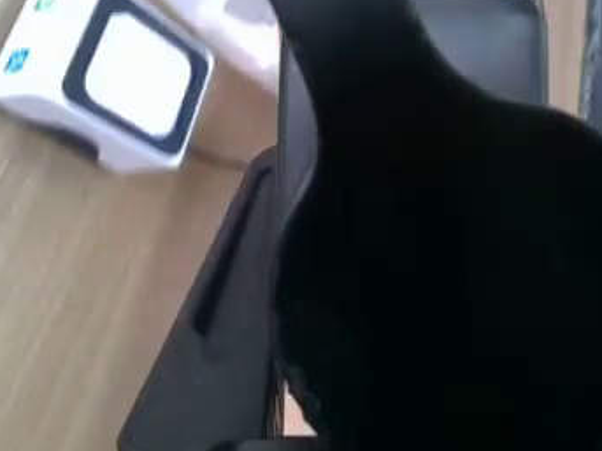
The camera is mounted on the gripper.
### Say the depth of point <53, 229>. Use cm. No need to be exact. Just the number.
38

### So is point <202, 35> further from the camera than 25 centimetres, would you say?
yes

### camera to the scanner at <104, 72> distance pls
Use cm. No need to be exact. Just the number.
34

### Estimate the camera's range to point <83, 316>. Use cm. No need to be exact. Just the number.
40

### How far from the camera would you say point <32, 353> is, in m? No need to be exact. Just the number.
0.37

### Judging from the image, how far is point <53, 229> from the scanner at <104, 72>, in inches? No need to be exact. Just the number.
4

